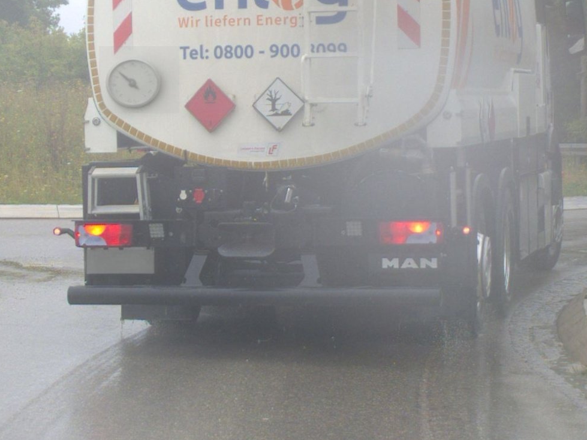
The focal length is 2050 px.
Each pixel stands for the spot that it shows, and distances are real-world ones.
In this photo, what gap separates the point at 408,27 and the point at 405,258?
1.44 m

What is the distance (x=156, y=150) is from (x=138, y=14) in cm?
87

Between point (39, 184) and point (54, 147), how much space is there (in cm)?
26

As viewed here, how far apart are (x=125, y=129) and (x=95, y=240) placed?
74 centimetres

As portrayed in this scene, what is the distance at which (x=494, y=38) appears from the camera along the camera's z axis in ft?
40.9

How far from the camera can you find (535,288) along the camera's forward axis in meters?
12.5

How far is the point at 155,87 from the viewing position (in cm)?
1294

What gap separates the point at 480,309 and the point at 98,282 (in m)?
2.37

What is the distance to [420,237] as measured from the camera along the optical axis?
12.3 meters

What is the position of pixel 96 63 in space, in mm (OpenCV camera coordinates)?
(-1246, -982, 12923)

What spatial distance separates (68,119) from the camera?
42.2 feet

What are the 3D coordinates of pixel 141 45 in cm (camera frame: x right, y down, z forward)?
(-97, -111, 1304)

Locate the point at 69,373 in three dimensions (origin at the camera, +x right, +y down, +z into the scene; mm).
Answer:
(-1382, 939, 12668)

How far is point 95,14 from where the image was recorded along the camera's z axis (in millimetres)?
13035

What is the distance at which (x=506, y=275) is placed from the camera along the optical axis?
42.9 feet

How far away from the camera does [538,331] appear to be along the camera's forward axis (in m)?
12.5

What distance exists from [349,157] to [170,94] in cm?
121

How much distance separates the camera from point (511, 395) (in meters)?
12.2
